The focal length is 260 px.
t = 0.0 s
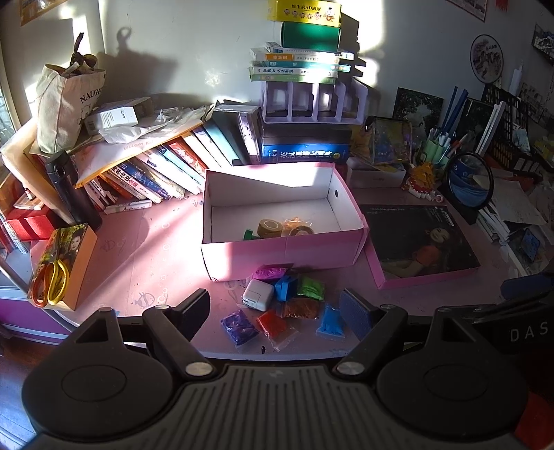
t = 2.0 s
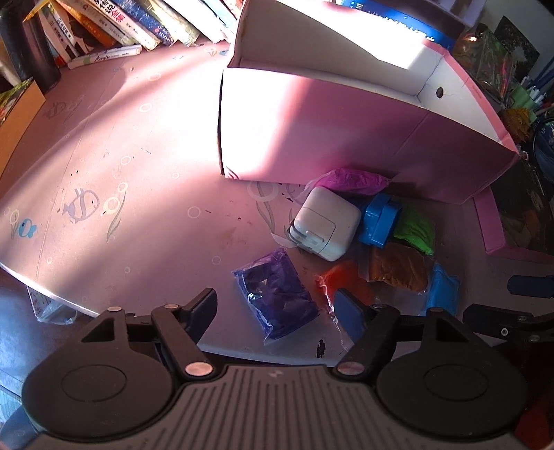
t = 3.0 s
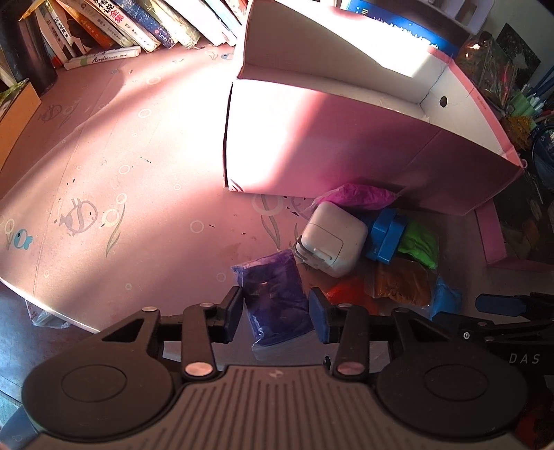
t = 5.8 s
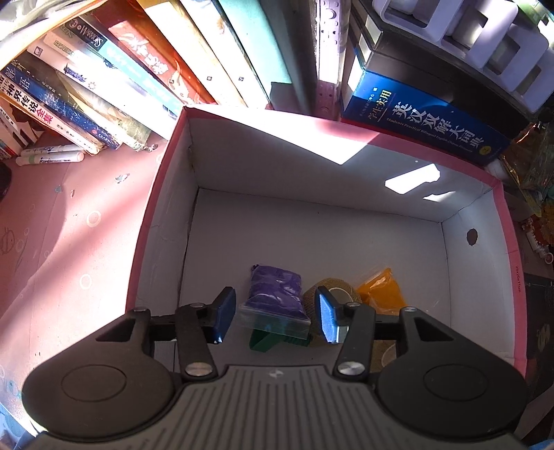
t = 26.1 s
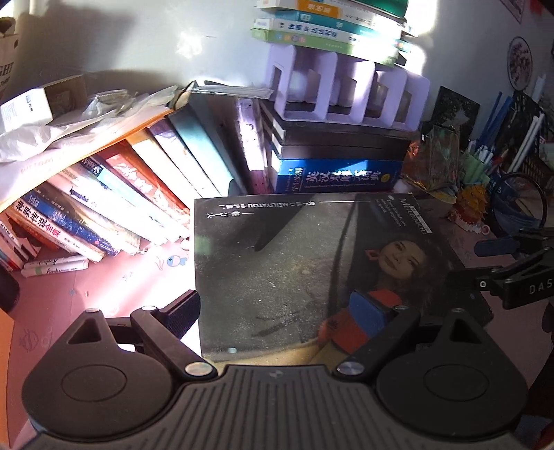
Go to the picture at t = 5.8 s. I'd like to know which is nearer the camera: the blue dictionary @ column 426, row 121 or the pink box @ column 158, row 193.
The pink box is closer.
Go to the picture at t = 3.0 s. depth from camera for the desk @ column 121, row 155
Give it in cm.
The depth is 20.6 cm.
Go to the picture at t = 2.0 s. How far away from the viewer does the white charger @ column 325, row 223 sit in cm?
18.5 cm or so.
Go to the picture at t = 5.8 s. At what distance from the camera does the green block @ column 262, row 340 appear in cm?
Roughly 17.5 cm from the viewpoint.
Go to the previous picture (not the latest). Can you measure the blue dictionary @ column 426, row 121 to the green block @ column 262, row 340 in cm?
The distance is about 24.8 cm.
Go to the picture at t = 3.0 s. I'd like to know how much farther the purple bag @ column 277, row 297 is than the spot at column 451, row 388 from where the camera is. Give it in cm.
Looks like 10.5 cm.
